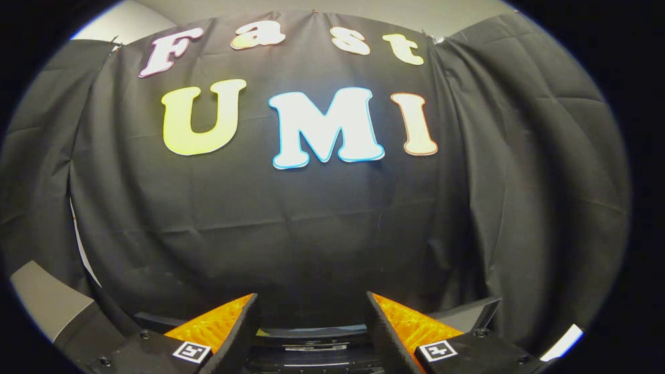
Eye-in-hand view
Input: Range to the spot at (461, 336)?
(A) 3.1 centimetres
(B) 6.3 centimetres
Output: (B) 6.3 centimetres
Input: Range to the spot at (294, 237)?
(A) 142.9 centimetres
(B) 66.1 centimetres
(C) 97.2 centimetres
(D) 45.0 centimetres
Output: (B) 66.1 centimetres
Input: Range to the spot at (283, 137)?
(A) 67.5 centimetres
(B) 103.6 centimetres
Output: (A) 67.5 centimetres
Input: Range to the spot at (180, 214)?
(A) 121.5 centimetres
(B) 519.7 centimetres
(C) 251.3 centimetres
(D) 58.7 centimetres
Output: (D) 58.7 centimetres
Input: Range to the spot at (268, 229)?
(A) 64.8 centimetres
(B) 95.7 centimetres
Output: (A) 64.8 centimetres
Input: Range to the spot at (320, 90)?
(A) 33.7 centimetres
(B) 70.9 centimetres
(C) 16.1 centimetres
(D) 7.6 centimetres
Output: (B) 70.9 centimetres
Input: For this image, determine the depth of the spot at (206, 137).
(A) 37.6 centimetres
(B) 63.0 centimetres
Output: (B) 63.0 centimetres
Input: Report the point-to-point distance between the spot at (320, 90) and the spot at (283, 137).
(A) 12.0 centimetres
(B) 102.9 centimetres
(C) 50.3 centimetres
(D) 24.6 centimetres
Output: (D) 24.6 centimetres
